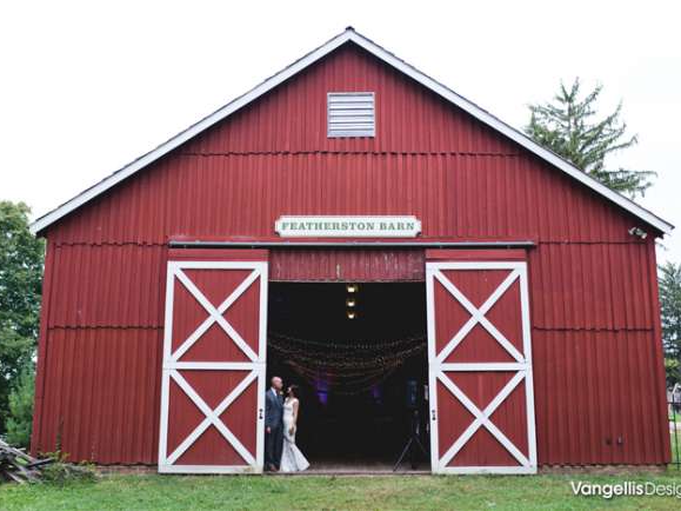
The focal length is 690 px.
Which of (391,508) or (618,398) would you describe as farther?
(618,398)

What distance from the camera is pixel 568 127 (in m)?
36.0

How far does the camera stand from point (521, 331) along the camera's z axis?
39.6ft

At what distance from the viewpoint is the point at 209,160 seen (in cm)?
1285

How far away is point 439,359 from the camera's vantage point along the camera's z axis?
39.5 feet

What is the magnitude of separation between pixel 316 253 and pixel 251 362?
88.3 inches

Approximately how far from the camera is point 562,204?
12538 mm

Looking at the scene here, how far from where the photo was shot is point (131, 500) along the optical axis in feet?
32.5

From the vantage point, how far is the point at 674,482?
1079cm

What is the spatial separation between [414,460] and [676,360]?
38926mm

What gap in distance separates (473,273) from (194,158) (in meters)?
5.51

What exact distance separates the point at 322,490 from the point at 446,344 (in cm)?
333

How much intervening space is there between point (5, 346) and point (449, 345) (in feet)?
74.7

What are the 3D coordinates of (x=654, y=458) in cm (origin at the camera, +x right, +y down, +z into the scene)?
(533, 344, 1167)

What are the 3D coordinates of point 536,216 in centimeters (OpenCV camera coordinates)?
(357, -72, 1252)

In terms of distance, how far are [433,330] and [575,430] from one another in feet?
9.67

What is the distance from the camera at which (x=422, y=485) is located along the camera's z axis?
35.3 feet

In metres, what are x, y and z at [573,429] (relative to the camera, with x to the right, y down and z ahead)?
(3.99, 2.97, 11.81)

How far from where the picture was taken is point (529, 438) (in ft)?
38.2

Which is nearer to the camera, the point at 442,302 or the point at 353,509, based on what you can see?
the point at 353,509

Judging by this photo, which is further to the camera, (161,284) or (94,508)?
(161,284)
